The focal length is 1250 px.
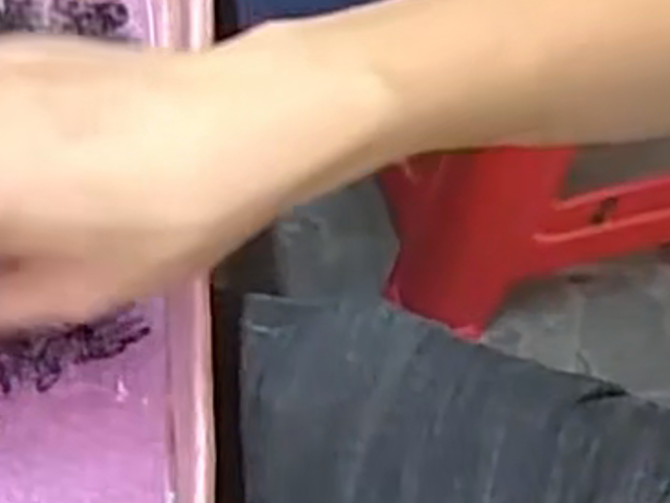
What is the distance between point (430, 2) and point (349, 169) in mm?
59

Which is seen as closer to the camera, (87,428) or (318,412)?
(87,428)

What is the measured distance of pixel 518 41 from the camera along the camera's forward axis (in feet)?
1.276

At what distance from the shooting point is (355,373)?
0.571 meters

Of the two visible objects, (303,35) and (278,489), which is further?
(278,489)

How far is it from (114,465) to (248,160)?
0.476 ft

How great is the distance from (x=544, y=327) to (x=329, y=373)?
2.422 feet

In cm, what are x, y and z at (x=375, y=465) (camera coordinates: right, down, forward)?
(1.7, 9.0, 53.6)

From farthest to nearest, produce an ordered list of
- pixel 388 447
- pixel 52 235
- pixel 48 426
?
1. pixel 388 447
2. pixel 48 426
3. pixel 52 235

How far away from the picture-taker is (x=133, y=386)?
474mm

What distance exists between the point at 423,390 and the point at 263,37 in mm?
223

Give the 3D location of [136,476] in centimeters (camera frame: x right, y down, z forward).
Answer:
(-7.2, 8.2, 45.0)

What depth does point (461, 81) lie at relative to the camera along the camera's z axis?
38.4cm

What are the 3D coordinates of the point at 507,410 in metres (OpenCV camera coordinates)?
(0.072, 0.068, 0.547)

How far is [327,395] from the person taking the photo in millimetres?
567

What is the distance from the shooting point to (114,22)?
535 millimetres

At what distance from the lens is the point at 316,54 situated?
37.6 cm

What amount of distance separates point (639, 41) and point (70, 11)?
0.250m

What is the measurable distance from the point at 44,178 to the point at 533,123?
15.9cm

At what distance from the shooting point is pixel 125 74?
1.212 feet

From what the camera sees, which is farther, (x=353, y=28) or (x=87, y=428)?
(x=87, y=428)

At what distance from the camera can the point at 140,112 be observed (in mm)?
357

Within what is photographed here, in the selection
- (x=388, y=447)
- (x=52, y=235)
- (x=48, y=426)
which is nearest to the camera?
(x=52, y=235)
